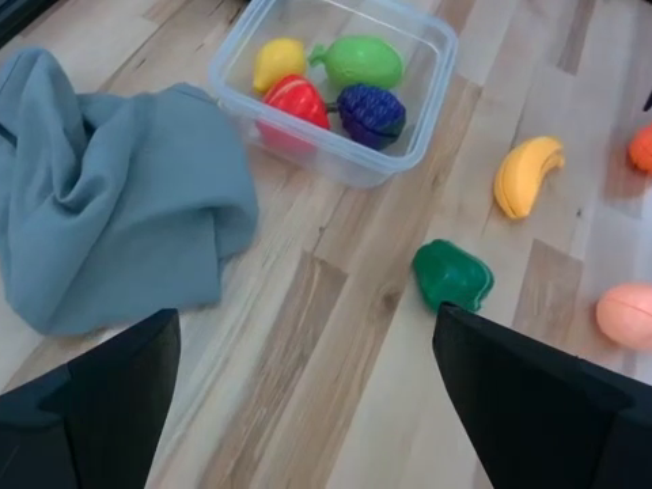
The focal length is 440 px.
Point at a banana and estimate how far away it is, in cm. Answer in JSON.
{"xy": [535, 156], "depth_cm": 37.7}
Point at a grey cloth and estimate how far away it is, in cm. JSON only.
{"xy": [118, 194], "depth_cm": 28.5}
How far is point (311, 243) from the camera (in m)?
0.348
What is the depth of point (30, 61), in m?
0.312
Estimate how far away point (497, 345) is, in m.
0.080
